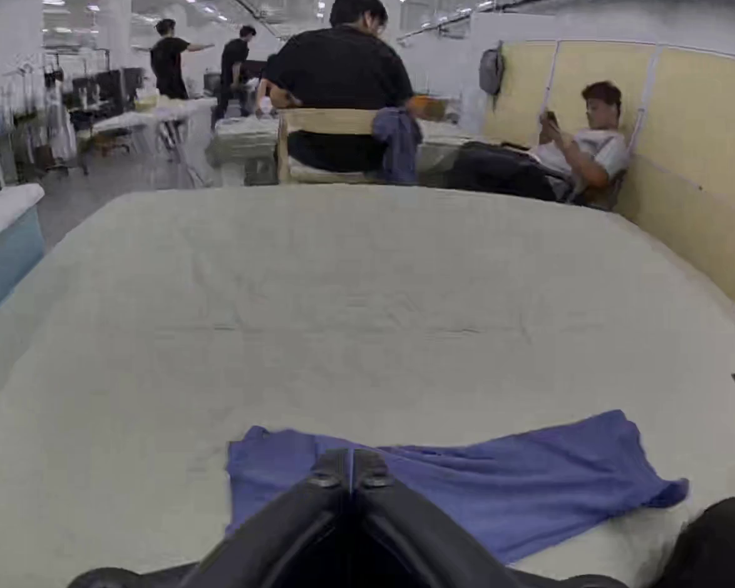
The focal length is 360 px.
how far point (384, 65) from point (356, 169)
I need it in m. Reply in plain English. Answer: Between point (384, 65) and point (356, 169), the distance is 0.44 meters.
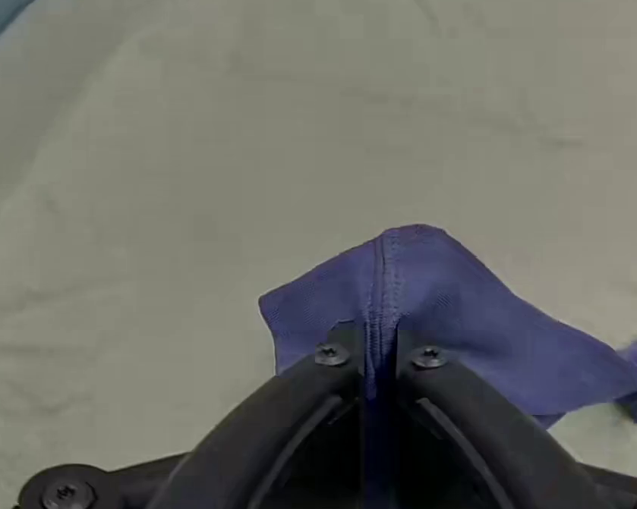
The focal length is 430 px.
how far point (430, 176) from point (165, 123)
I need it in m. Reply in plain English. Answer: Between point (430, 176) and point (165, 123), the distance is 0.21 meters.
